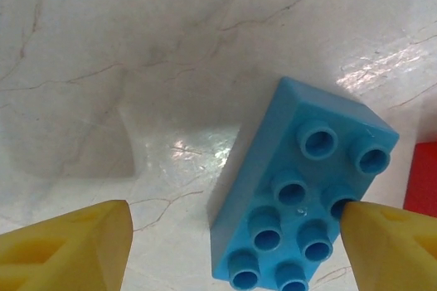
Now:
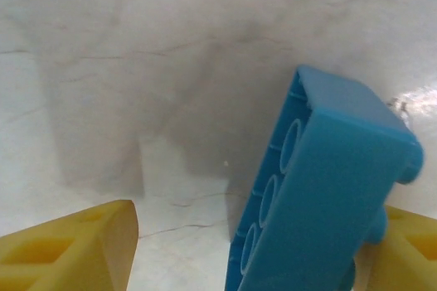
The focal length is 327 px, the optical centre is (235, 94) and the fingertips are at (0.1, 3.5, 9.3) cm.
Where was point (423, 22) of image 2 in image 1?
[300, 40]
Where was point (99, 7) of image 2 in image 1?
[3, 42]
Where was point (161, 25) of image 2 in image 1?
[68, 56]
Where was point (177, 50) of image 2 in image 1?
[87, 77]
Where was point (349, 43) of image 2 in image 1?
[241, 61]
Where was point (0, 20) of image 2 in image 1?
out of view
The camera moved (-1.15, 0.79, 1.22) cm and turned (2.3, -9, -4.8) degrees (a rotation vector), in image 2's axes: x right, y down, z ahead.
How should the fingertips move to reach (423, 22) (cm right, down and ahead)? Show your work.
Match in image 1: (300, 40)
Lens distortion: small
Without the rotation = (300, 40) rotated by (-2.3, 9, 4.8) degrees = (359, 59)
Disparity in x = 359 - 423 = -64 px
Pixels from centre = 359 - 235 = 124 px
Depth = (focal length * move right - pixels from centre * move ahead) / disparity = (327 * (-1.15) - 124 * 1.22) / (-64) = (-376.05 - 151.28) / (-64) = -527.33 / (-64) = 8.2 cm
Right of the camera = (x - centre x) * depth / focal length = (423 - 235) * 8.2 / 327 = 4.7 cm
Down from the camera = (y - centre y) * depth / focal length = (22 - 94) * 8.2 / 327 = -1.8 cm
From the fingertips = (right, down, depth) - fingertips = (4.7, -1.8, 8.2) - (0.1, 3.5, 9.3) = (4.6, -5.3, -1.1) cm
Between the fingers? no
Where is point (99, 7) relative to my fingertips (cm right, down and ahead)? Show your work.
Match in image 1: (3, 42)
Lens distortion: small
Without the rotation = (3, 42) rotated by (-2.3, 9, 4.8) degrees = (78, 44)
Disparity in y = 44 - 7 = 37 px
Pixels from centre = 44 - 94 = -50 px
Depth = (focal length * move down - pixels from centre * move ahead) / disparity = (327 * 0.79 - (-50) * 1.22) / 37 = (258.33 - (-61)) / 37 = 319.33 / 37 = 8.6 cm
Right of the camera = (x - centre x) * depth / focal length = (99 - 235) * 8.6 / 327 = -3.6 cm
Down from the camera = (y - centre y) * depth / focal length = (7 - 94) * 8.6 / 327 = -2.3 cm
From the fingertips = (right, down, depth) - fingertips = (-3.6, -2.3, 8.6) - (0.1, 3.5, 9.3) = (-3.7, -5.8, -0.7) cm
Between the fingers? no
